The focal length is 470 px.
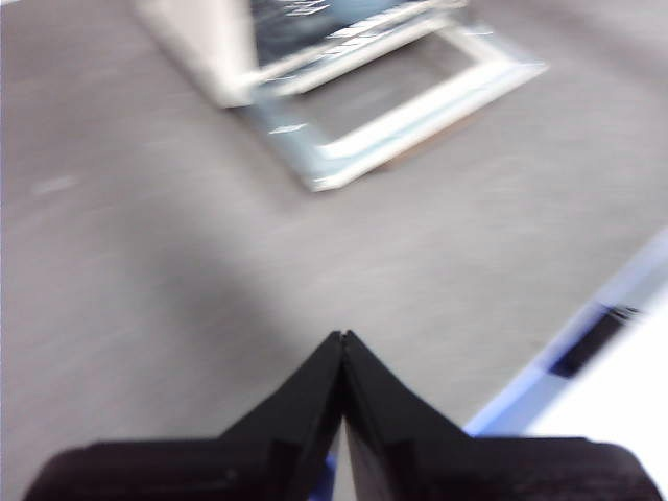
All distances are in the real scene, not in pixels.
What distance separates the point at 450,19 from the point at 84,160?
18.43 inches

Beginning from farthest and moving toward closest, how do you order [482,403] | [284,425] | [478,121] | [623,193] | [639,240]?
[478,121] > [623,193] > [639,240] > [482,403] > [284,425]

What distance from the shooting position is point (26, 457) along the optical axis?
34.0cm

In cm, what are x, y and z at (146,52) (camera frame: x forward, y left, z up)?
(58.2, 23.8, 24.3)

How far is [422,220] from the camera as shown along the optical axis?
46.4 centimetres

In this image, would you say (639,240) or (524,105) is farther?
(524,105)

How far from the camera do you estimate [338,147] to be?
45.2 centimetres

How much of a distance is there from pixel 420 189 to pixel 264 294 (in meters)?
0.193

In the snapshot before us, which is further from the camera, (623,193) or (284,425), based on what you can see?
(623,193)

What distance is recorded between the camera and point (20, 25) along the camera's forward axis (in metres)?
0.604

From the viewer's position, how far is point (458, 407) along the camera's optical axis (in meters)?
0.370

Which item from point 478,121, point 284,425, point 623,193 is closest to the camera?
point 284,425

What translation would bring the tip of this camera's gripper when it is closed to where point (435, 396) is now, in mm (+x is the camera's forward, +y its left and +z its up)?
(251, -73, -85)

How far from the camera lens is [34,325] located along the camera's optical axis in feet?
1.291

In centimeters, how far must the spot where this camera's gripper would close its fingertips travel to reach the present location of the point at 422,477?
7.2

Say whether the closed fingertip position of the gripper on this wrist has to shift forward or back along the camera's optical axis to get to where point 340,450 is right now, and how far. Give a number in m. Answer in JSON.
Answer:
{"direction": "forward", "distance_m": 0.227}

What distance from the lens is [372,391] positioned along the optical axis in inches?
3.70

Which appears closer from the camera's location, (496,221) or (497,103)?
(496,221)

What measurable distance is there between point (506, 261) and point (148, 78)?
45.0 cm

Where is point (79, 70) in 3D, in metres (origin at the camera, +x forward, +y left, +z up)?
(0.562, 0.309, 0.214)

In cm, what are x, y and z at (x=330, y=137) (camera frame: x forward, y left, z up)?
(52.2, 1.3, 12.6)

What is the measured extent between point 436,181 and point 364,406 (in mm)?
426

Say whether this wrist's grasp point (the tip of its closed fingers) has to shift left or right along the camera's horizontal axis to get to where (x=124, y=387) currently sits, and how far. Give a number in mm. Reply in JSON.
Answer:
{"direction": "left", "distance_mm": 169}

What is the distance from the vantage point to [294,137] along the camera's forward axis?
0.457m

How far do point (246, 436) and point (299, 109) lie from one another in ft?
1.658

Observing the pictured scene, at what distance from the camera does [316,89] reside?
563mm

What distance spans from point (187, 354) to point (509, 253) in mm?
301
